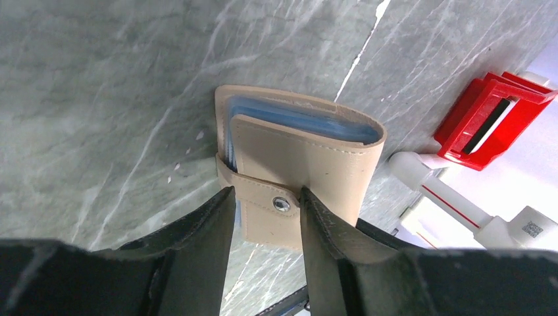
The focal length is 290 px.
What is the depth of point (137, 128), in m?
0.122
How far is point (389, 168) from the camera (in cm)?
39.6
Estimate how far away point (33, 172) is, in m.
0.107
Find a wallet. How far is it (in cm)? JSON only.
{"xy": [297, 141], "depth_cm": 12.5}
